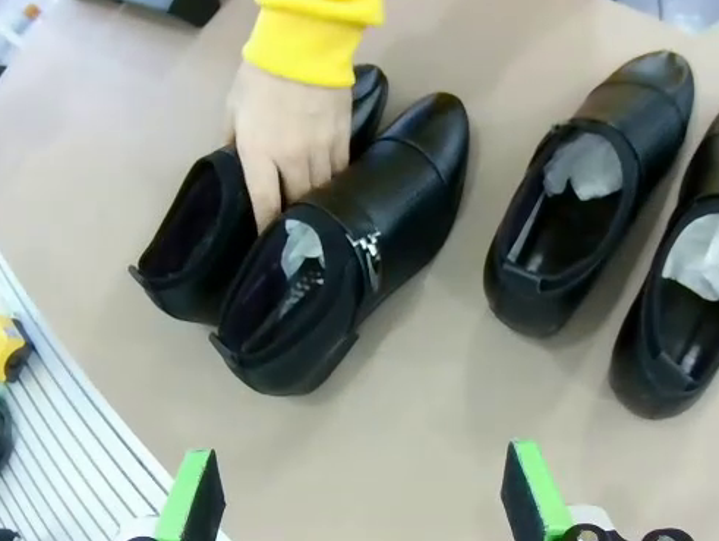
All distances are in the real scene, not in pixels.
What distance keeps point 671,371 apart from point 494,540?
174mm

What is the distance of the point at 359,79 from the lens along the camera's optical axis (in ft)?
1.455

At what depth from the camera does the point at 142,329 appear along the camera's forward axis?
1.591 feet

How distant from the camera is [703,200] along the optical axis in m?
0.267

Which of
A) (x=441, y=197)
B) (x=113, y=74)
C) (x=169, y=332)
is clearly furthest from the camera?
(x=113, y=74)

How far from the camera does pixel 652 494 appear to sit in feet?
0.993

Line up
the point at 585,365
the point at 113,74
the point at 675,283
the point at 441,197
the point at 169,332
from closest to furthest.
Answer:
1. the point at 675,283
2. the point at 585,365
3. the point at 441,197
4. the point at 169,332
5. the point at 113,74

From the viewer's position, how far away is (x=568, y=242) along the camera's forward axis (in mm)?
328

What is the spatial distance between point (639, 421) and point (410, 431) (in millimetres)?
165

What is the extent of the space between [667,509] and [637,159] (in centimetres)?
23.5

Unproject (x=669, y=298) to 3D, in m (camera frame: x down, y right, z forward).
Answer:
(0.016, 0.206, 0.312)

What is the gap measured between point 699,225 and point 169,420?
442 mm

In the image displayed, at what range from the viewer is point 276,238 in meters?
0.348

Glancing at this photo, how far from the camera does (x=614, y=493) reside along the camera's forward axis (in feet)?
1.026

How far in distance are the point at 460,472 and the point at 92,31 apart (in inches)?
31.25

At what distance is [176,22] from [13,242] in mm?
363

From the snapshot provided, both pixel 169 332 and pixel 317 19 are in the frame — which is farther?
pixel 169 332

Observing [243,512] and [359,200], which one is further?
[243,512]

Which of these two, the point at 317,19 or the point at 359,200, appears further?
the point at 359,200

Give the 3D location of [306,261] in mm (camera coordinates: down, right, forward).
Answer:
(-6, -34, 340)

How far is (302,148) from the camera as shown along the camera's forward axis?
36.3 centimetres

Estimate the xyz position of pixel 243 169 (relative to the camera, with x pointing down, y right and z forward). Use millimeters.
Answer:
(-74, -83, 375)

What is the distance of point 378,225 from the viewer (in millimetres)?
356
